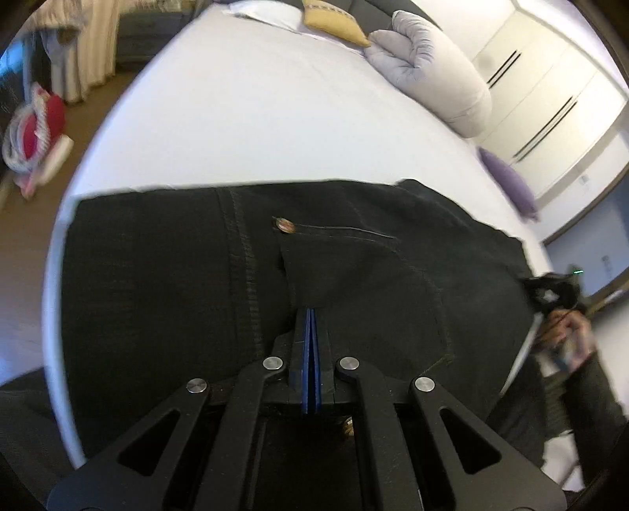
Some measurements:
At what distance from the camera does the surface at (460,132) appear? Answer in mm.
About 1012 mm
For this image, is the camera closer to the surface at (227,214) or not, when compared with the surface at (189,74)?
Yes
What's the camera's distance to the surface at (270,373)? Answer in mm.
About 73 mm
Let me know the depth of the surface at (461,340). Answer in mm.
About 147 mm
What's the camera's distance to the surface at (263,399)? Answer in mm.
About 65 mm
